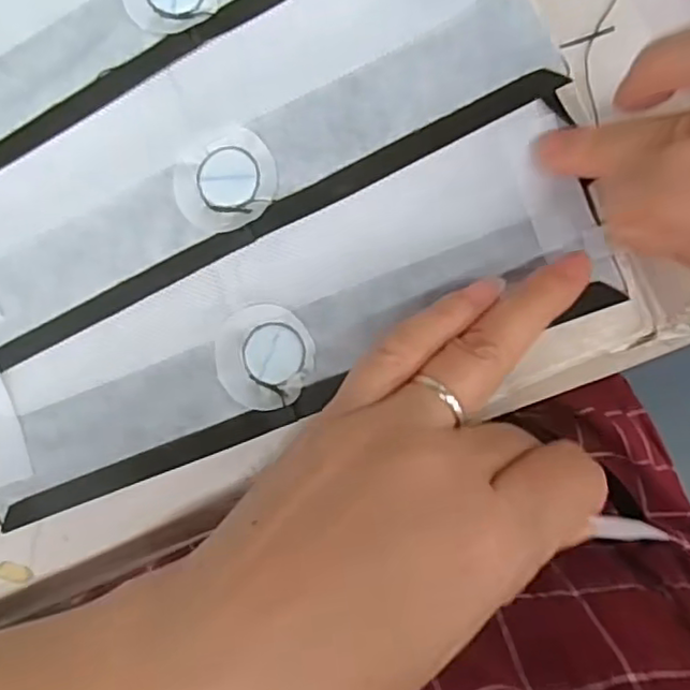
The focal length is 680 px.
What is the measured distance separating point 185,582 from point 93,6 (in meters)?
0.20

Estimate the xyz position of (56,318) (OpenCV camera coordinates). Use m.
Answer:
(-0.106, -0.010, 0.240)

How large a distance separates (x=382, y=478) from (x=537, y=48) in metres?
0.15

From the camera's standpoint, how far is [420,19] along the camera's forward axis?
0.23 metres

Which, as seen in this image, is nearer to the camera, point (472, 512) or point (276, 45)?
point (472, 512)

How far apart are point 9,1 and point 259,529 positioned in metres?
0.21

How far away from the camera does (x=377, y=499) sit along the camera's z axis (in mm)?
176

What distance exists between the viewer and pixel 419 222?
23.4cm

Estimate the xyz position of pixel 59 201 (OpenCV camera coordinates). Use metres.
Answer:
(-0.105, -0.053, 0.238)

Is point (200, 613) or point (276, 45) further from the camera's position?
point (276, 45)

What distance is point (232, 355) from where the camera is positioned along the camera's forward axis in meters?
0.24

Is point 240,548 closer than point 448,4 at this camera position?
Yes

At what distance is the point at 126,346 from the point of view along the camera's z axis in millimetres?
241

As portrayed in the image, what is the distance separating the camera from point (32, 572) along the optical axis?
0.811 ft

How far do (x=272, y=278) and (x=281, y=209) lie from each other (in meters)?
0.02

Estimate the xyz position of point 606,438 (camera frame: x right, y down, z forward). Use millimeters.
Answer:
(158, 55, 436)

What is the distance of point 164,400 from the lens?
0.24 m

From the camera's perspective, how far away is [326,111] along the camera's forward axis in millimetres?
231

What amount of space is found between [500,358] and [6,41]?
20.8 cm

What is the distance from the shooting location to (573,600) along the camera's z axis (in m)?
0.27

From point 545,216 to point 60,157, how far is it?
0.565 feet
